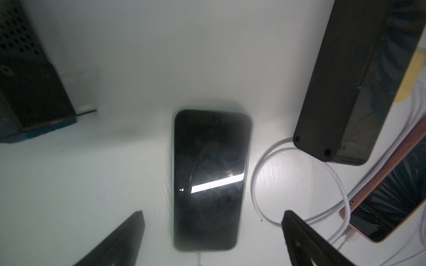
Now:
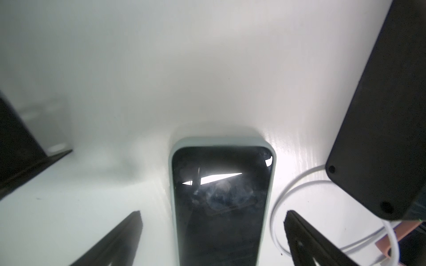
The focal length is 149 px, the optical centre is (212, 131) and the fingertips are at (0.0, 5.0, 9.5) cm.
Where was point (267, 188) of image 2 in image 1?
[247, 149]
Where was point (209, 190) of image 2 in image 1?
[201, 148]
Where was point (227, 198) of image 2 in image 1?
[216, 156]
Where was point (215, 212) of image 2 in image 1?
[206, 169]
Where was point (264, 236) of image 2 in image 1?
[244, 199]
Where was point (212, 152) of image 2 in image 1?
[205, 115]
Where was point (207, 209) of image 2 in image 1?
[199, 166]
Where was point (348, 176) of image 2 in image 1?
[307, 139]
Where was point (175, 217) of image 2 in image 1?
[173, 175]
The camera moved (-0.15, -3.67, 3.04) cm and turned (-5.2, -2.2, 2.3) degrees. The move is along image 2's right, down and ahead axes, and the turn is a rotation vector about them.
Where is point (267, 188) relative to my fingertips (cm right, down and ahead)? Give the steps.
In image 1: (247, 149)
Lens distortion: small
Corrected for the turn = (247, 149) rotated by (5.2, 2.2, -2.3) degrees = (253, 134)
Disparity in y = 134 − 188 = -54 px
Pixels from centre = 134 − 131 = 3 px
Depth = (focal length × move down − pixels from centre × move ahead) ÷ disparity = (149 × (-3.67) − 3 × 3.04) ÷ (-54) = (-546.83 − 9.12) ÷ (-54) = -555.95 ÷ (-54) = 10.3 cm
Right of the camera ≈ 3.8 cm
Down from the camera ≈ 3.7 cm
Offset = (right, down, depth) − fingertips = (3.8, 3.7, 10.3) − (0.0, 5.0, 9.5) = (3.8, -1.3, 0.8) cm
If I closed now, would that point be between the fingertips? maybe
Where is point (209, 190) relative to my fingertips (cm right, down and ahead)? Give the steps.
In image 1: (201, 148)
Lens distortion: small
Corrected for the turn = (201, 148) rotated by (5.2, 2.2, -2.3) degrees = (207, 135)
Disparity in y = 135 − 190 = -55 px
Pixels from centre = 135 − 131 = 4 px
Depth = (focal length × move down − pixels from centre × move ahead) ÷ disparity = (149 × (-3.67) − 4 × 3.04) ÷ (-55) = (-546.83 − 12.16) ÷ (-55) = -558.99 ÷ (-55) = 10.2 cm
Right of the camera ≈ -0.2 cm
Down from the camera ≈ 3.8 cm
Offset = (right, down, depth) − fingertips = (-0.2, 3.8, 10.2) − (0.0, 5.0, 9.5) = (-0.2, -1.2, 0.7) cm
If I closed now, would that point be between the fingertips? maybe
